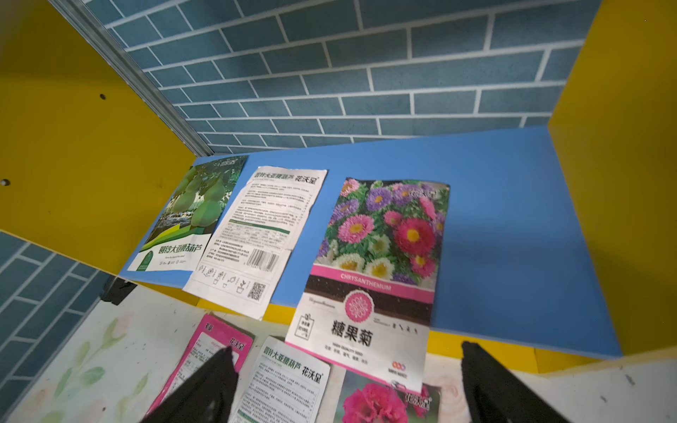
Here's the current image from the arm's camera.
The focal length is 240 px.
**Question:** How much farther than pixel column 407, row 301 is pixel column 479, row 112 from the camera (cm)?
**Answer:** 16.3 cm

**Question:** Camera distance of pixel column 325, row 277 (cm)?
**Answer:** 22.2 cm

**Question:** What's nearer the camera in this picture, pixel column 374, row 330 or pixel column 442, row 53?
**Answer:** pixel column 374, row 330

**Question:** Give me the depth of pixel column 521, row 68. Answer in cm.
**Answer:** 29.4 cm

**Question:** what depth is pixel column 541, row 176 at
Answer in cm.
**Answer:** 21.8 cm

**Question:** Length of the straight line joining pixel column 479, row 112 and pixel column 541, row 176 (cm)?
**Answer:** 17.9 cm

